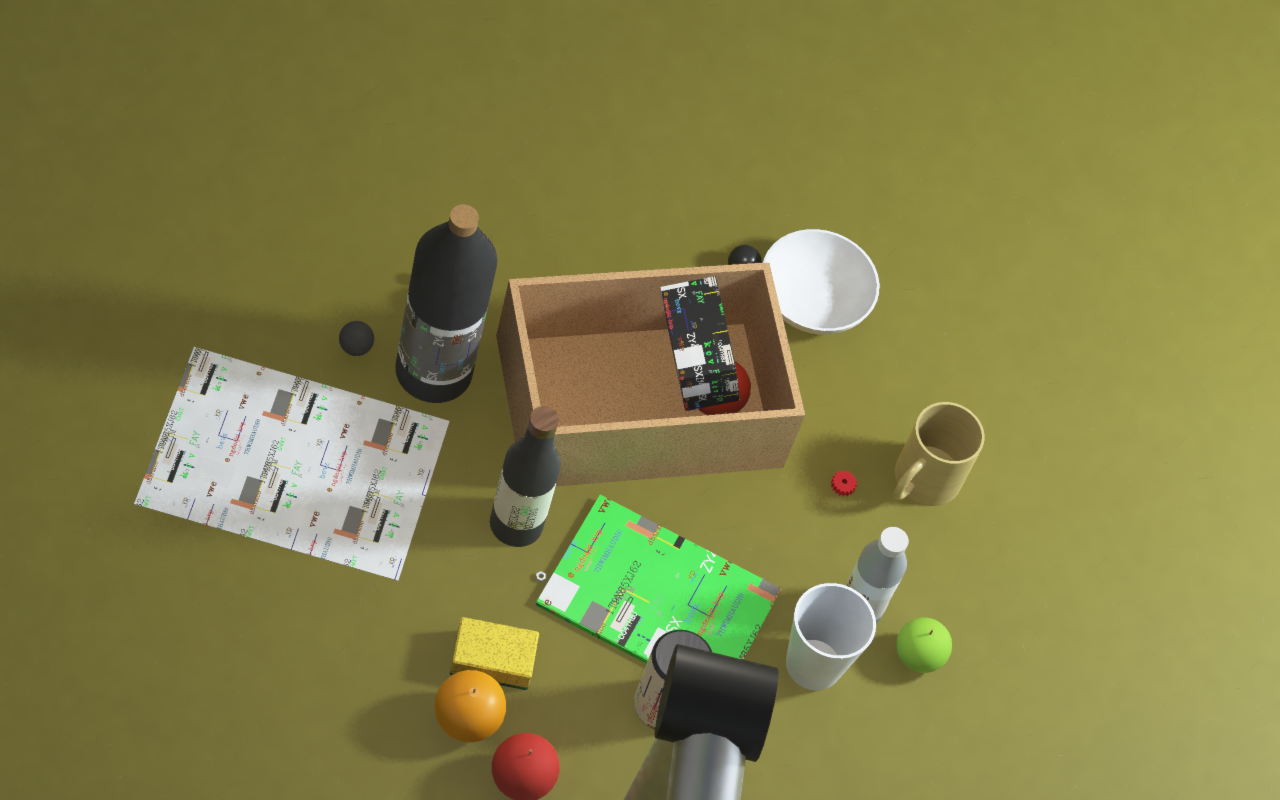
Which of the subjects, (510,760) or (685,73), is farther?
(685,73)

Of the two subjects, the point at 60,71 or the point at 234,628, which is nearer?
the point at 234,628

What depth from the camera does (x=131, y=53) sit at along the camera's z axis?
352.3cm

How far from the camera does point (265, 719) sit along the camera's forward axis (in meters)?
3.122

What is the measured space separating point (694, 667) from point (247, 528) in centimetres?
94.7

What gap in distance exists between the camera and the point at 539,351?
11.159 ft

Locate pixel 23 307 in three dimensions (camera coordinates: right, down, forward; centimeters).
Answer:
(-68.7, -10.3, 332.5)

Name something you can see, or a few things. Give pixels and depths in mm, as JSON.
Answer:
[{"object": "book", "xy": [653, 587], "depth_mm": 3264}]

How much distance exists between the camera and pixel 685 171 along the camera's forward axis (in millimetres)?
3566

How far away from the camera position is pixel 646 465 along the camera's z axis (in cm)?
331.4

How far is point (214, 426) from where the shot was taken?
3288mm

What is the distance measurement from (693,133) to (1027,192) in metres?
0.415

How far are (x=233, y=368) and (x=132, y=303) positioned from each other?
0.139 m

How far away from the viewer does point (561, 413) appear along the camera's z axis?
11.038ft

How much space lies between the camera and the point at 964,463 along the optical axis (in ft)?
10.847

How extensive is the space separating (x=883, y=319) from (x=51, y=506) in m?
0.988

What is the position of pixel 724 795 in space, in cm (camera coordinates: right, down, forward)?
(6.8, 31.9, 240.9)
